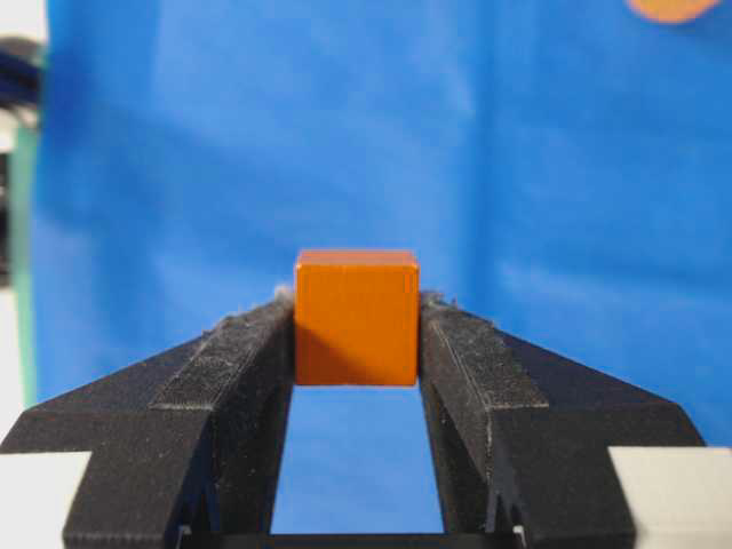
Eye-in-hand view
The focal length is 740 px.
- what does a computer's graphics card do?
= it renders images and video so they can be shown on a screen.
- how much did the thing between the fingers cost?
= i can't tell its price from a photo.
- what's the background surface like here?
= a blue, cloth-like sheet
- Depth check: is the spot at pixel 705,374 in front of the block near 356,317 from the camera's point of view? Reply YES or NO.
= NO
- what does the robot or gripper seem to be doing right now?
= it seems to be holding a small orange block between its two fingers.
